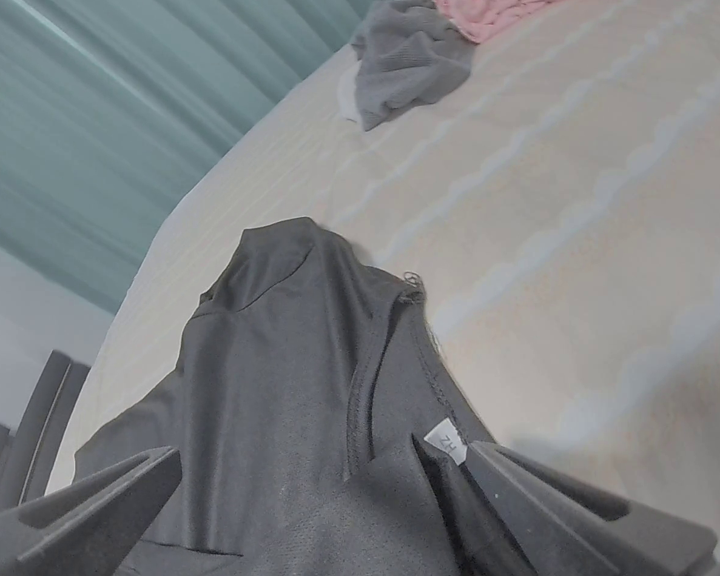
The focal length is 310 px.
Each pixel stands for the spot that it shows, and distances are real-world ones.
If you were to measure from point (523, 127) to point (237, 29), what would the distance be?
1.47 metres

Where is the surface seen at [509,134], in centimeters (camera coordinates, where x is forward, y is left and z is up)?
(20.9, -11.1, 11.1)

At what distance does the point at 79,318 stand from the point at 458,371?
106.58 inches

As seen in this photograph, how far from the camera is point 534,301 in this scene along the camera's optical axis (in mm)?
140

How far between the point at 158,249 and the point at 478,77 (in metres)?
1.06

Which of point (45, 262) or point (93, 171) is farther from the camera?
point (45, 262)

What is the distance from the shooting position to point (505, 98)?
233mm

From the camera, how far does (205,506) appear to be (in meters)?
0.17

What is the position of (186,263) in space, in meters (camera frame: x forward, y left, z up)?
(0.553, 0.337, 0.050)

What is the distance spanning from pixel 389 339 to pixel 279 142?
591 mm

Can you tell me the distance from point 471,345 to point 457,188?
0.12 metres

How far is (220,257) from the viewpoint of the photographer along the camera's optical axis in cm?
43.8

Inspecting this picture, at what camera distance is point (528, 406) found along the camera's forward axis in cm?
11.7

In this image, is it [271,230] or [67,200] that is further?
[67,200]

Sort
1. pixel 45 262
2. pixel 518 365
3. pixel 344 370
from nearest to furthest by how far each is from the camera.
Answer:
pixel 518 365 < pixel 344 370 < pixel 45 262

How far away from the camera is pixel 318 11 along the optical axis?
3.587ft

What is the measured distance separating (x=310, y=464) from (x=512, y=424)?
10.5cm

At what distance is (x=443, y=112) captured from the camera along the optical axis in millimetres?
279

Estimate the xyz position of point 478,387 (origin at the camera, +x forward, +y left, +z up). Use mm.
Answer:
(134, -54, -44)

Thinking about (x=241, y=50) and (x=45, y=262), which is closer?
(x=241, y=50)

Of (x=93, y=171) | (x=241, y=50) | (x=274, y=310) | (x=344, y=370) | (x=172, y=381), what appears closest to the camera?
(x=344, y=370)

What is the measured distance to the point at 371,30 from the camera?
0.30 m

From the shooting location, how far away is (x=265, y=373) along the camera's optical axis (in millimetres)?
220
